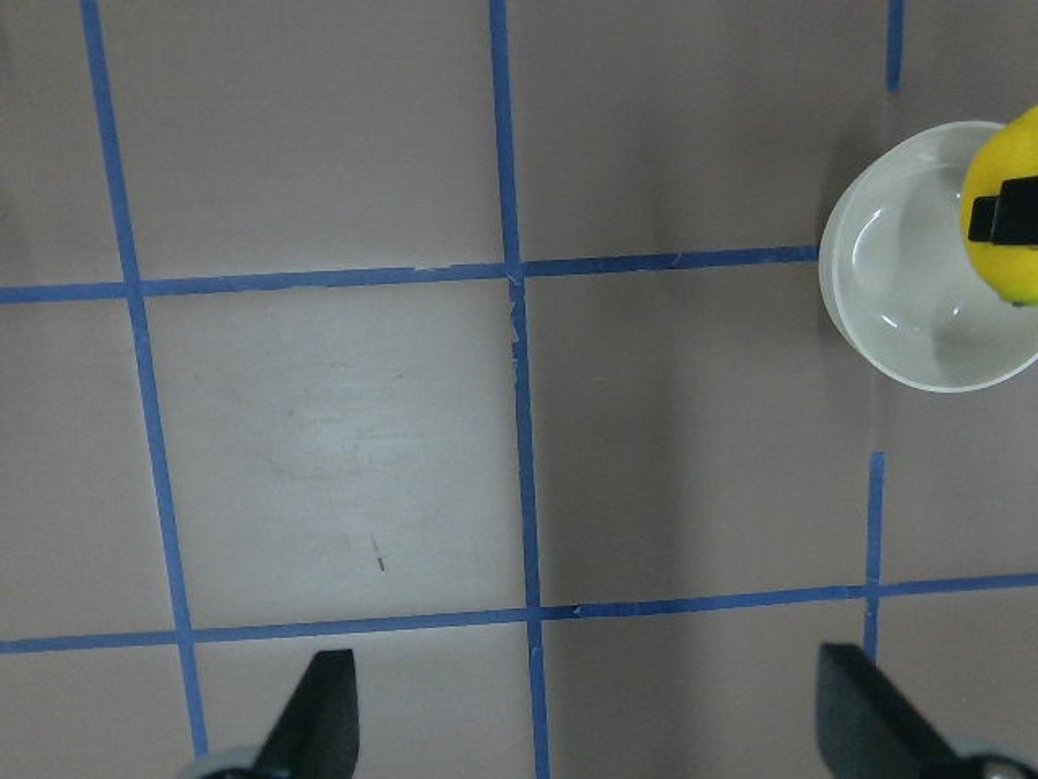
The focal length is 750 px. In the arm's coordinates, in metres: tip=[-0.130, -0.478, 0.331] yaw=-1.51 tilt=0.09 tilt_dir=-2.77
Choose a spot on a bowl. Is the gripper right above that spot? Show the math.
Bowl: pixel (905, 299)
Where the gripper would land: (527, 381)
Error right in the picture ~ 0.246 m
Error up in the picture ~ 0.049 m
Picture right, in the arm's axes = (cos(yaw), sin(yaw)) = (cos(-1.51), sin(-1.51)) = (0.061, -0.998)
Picture up, in the arm's axes = (-sin(yaw), cos(yaw)) = (0.998, 0.061)
Move = error right * picture right + error up * picture up = 0.246 * (0.061, -0.998) + 0.049 * (0.998, 0.061) = (0.064, -0.243) m
Target = tip + move = (-0.130, -0.478) + (0.064, -0.243) = (-0.066, -0.721) m
Distance to move = sqrt(0.064**2 + (-0.243)**2) = 0.251 m
Lined up (within 0.02 m)? 0.251 >= 0.02, so no
